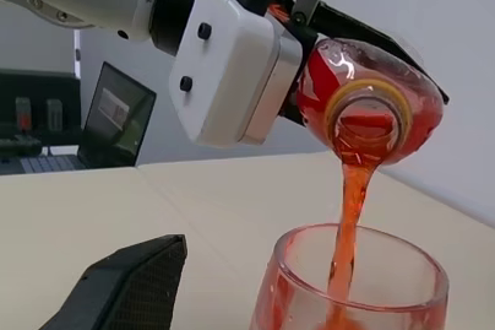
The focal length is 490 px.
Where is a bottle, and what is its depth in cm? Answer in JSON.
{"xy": [370, 106], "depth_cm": 16.5}
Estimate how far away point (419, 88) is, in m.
0.17
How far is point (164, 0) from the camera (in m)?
0.21
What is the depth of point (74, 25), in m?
0.23
